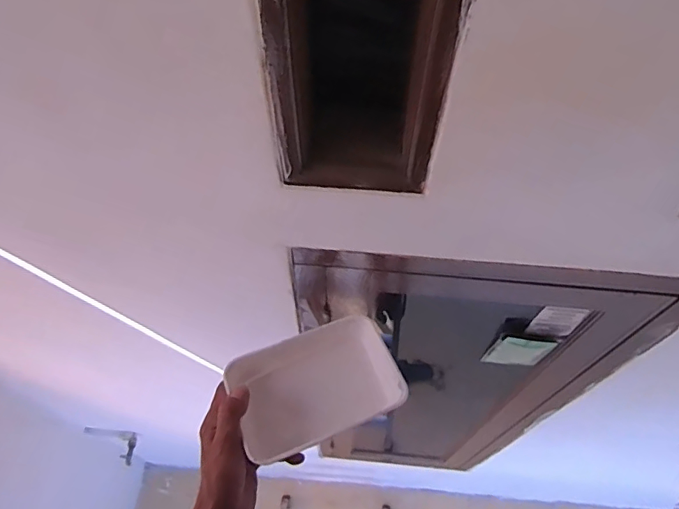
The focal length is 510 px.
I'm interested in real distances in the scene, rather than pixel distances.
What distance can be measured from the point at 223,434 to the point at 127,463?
1756mm

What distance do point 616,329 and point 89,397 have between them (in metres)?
1.68

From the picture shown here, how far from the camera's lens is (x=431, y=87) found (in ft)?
1.46

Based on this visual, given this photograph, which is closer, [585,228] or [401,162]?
[401,162]

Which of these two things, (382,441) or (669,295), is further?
(382,441)

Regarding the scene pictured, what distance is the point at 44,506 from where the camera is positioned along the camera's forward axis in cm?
177.4

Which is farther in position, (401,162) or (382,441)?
(382,441)

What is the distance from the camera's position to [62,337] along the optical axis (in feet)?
5.30

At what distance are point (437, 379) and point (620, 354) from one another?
80.47 inches

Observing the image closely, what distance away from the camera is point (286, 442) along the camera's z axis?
51.5cm

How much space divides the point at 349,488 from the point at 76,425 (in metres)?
1.30

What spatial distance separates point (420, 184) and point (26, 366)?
1.51m

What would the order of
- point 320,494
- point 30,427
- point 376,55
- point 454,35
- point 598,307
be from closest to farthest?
1. point 454,35
2. point 376,55
3. point 598,307
4. point 30,427
5. point 320,494

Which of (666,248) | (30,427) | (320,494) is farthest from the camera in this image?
(320,494)

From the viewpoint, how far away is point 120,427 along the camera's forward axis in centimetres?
190.8

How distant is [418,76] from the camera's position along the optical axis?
1.527 ft

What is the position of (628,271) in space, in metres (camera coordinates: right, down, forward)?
(0.371, 0.022, 0.651)

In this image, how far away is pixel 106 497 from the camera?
76.12 inches

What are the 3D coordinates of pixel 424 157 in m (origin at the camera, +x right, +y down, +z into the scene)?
(0.086, -0.098, 0.516)

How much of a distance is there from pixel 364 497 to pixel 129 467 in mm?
1098

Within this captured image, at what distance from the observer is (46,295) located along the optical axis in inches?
58.65

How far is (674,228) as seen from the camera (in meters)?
0.57

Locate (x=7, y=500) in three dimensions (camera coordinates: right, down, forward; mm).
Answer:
(-1092, 810, 1671)
